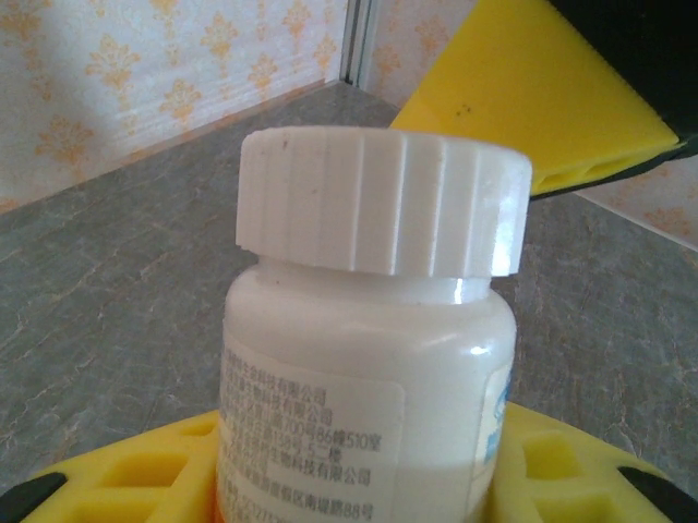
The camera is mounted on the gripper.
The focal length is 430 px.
Give me the depth of the bottle at pixel (x=365, y=371). Give it in centimeters. About 5.5 centimeters
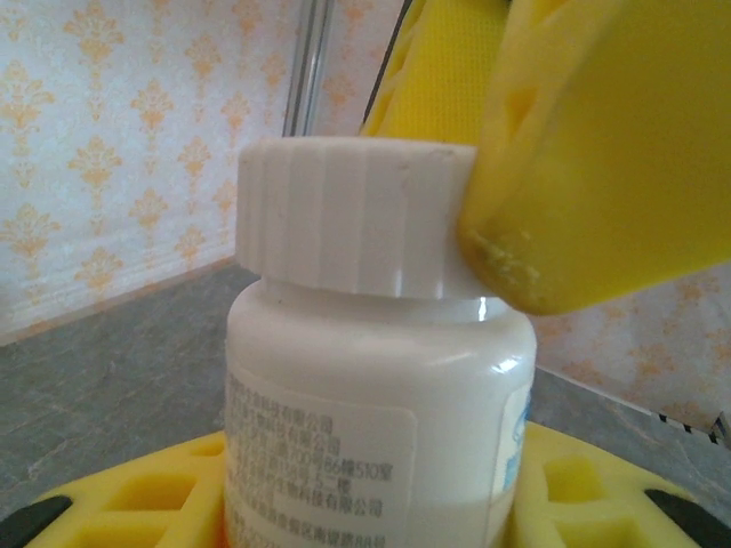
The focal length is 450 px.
Give me the depth of the spot at (x=411, y=101). Give it in centimeters. About 8.6 centimeters
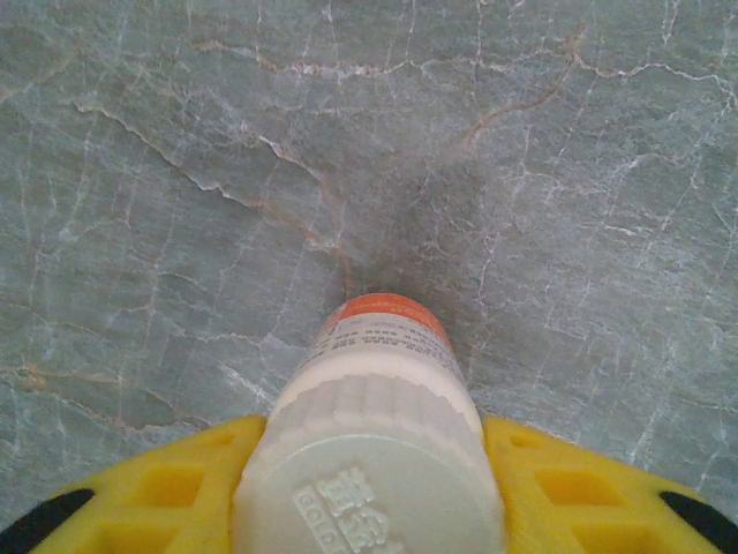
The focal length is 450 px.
Give me the depth of the spot at (x=212, y=201). Give it in centimeters. About 14.7 centimeters
